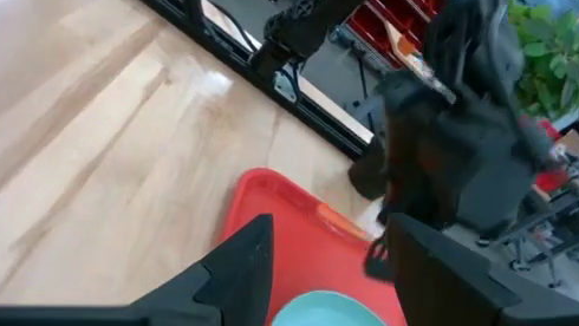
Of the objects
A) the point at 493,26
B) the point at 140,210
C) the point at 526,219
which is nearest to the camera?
the point at 493,26

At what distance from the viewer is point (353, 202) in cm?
66.6

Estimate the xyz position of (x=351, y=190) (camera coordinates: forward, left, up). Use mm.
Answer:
(689, -113, -50)

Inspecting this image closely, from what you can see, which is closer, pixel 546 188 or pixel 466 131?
pixel 466 131

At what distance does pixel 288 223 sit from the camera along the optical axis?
1.678ft

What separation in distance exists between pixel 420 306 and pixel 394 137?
9.76 inches

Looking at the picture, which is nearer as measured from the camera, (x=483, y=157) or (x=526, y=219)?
(x=483, y=157)

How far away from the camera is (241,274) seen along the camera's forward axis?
68 mm

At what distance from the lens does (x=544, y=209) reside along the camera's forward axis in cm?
319.0

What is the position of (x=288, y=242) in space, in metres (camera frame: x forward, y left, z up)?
(0.488, 0.001, -0.102)

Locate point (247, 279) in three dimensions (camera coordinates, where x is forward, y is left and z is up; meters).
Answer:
(0.071, 0.008, -0.022)

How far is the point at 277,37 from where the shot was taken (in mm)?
637

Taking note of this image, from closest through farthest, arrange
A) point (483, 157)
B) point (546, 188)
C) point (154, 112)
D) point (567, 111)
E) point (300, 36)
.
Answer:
point (483, 157), point (154, 112), point (567, 111), point (300, 36), point (546, 188)

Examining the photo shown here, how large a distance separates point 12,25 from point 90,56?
8.0 centimetres

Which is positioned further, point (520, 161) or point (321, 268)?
point (321, 268)

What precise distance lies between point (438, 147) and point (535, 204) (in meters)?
3.641

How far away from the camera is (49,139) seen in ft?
1.168

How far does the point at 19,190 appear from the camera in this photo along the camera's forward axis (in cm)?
31.1

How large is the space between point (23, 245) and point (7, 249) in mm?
10

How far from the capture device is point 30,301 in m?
0.270

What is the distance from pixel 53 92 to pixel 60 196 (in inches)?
5.02

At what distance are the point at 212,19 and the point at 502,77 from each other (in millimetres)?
564

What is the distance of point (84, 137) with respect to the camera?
38.4 centimetres
